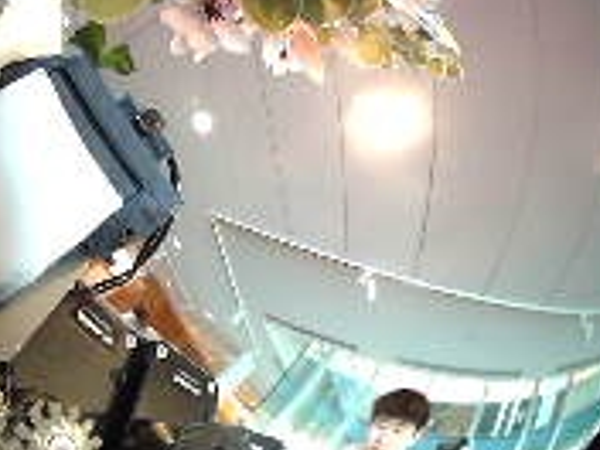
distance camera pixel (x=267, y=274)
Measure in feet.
10.1 feet
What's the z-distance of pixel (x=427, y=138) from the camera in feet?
4.7 feet
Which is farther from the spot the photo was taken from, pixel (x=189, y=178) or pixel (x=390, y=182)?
pixel (x=189, y=178)
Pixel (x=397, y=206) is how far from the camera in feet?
5.8 feet
